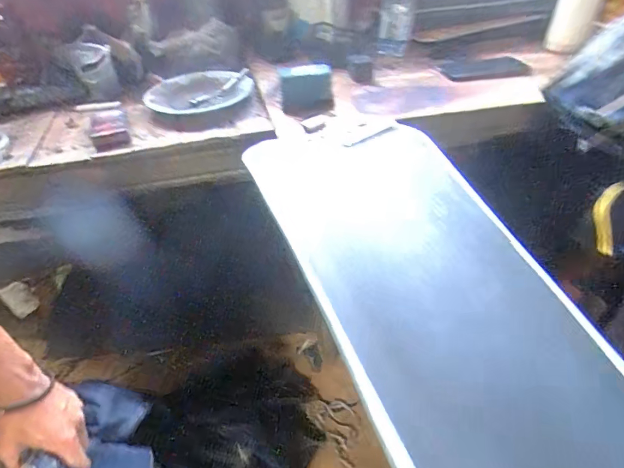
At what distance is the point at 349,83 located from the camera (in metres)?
0.772

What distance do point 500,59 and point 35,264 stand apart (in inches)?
59.49

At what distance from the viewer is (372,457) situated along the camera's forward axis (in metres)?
1.024

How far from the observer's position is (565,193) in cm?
70.5

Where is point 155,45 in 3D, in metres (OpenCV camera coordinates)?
(-0.320, -0.384, 0.798)

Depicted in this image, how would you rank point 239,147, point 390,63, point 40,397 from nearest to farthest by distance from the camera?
1. point 40,397
2. point 239,147
3. point 390,63

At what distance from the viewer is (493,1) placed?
99.0 centimetres

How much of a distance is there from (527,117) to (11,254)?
5.104 ft

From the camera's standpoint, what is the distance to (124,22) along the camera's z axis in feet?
2.853

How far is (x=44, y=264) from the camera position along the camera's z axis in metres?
1.344

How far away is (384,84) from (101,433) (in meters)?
0.776

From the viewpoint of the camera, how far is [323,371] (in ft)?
3.911

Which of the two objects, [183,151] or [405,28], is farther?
[405,28]

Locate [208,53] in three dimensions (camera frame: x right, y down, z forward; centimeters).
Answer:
(-21.6, -37.4, 81.6)

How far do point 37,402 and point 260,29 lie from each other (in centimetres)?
87.7

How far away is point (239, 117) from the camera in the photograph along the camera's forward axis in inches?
26.41

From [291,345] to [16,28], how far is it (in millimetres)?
1044

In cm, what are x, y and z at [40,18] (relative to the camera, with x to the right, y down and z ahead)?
(-56.6, -44.8, 81.1)

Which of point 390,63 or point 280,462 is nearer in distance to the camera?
point 390,63

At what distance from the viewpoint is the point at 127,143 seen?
62.7 cm

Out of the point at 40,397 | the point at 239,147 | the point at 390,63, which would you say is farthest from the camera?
the point at 390,63

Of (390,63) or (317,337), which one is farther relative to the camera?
(317,337)

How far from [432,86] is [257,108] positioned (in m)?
0.345
